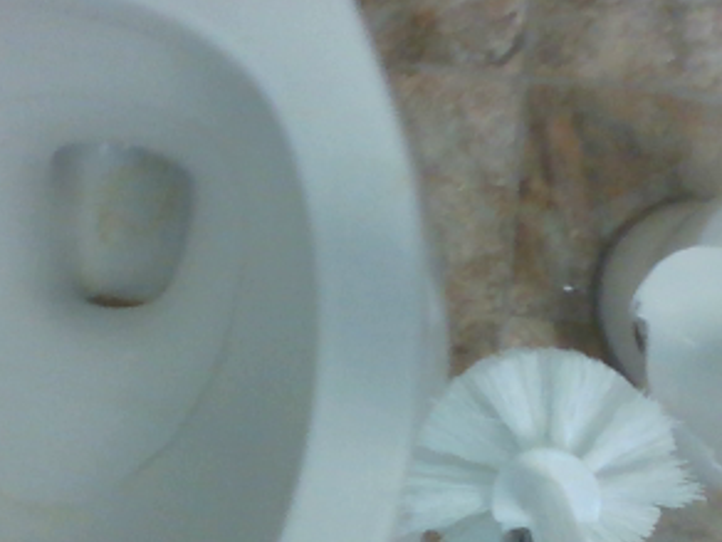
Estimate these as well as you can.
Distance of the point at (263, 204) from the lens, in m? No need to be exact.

0.66m or so.

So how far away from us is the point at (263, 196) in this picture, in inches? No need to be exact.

Estimated at 26in.

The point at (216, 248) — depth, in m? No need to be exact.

0.78m.

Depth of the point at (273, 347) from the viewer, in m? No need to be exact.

Its depth is about 0.66m.

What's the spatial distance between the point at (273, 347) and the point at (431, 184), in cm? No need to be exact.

I get 30cm.

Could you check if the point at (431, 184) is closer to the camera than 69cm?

no

